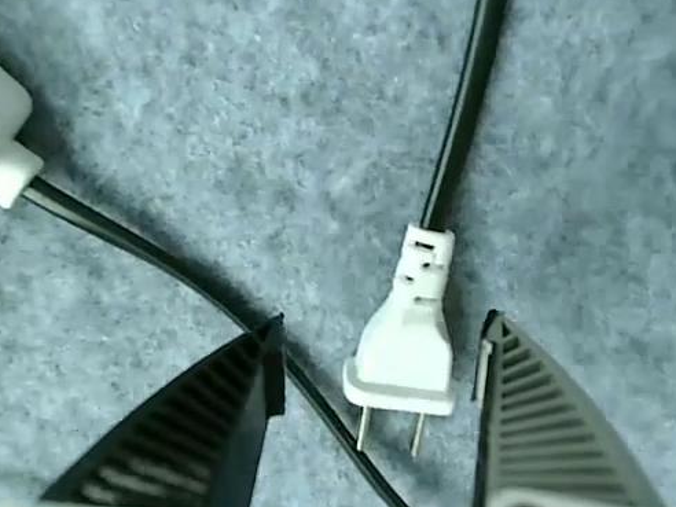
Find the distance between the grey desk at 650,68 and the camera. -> 11.9 centimetres
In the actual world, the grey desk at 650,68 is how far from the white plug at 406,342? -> 7.2 centimetres
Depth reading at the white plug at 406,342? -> 13.5 centimetres
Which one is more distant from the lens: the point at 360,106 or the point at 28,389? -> the point at 28,389
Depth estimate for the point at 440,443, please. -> 15.8 centimetres
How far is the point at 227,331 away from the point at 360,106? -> 6.0 centimetres
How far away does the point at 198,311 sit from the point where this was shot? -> 14.1 centimetres
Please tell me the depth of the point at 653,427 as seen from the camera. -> 15.6 centimetres
